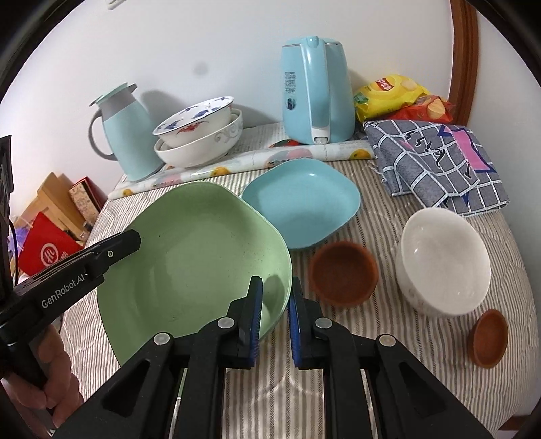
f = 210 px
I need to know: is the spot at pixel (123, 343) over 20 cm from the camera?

no

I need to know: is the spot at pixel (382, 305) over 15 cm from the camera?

yes

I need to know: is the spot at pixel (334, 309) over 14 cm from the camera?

yes

